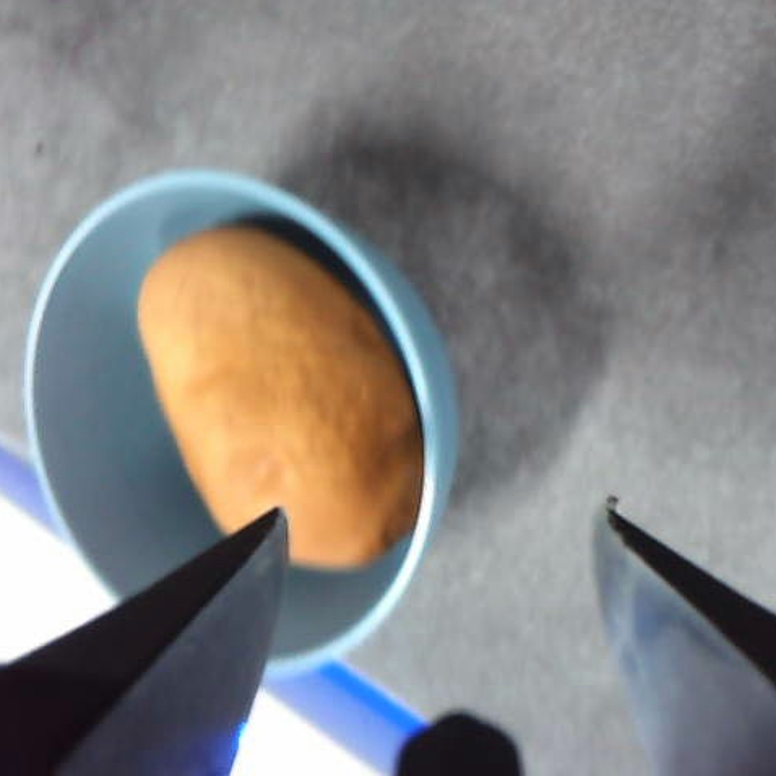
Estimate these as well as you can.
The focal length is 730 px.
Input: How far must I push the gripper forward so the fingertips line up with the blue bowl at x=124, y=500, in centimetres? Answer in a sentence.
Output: The fingertips would come level with the blue bowl at x=124, y=500 after a forward move of 7.0 centimetres.
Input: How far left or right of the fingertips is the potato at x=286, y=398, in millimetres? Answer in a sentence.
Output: I need to move sideways to line up with the potato at x=286, y=398, and the move is 37 millimetres to the left.
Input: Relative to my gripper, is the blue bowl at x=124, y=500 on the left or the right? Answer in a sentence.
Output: Relative to my fingers, the blue bowl at x=124, y=500 is on my left.
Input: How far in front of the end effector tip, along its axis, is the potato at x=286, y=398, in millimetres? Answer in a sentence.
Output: Projected onto the approach axis, the distance from the fingertips to the potato at x=286, y=398 comes to 38 millimetres.
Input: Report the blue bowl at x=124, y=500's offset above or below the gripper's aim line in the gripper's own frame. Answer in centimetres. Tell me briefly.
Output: Go 3.6 centimetres down.
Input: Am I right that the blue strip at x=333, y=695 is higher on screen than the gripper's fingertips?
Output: No.
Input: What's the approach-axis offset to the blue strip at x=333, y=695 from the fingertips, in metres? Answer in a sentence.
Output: Projected onto the approach axis, the distance from the fingertips to the blue strip at x=333, y=695 comes to 0.079 metres.
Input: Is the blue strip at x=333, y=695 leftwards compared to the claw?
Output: Yes
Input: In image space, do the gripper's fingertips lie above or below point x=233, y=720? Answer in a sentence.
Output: In the 2D image, the gripper's fingertips are above point x=233, y=720.
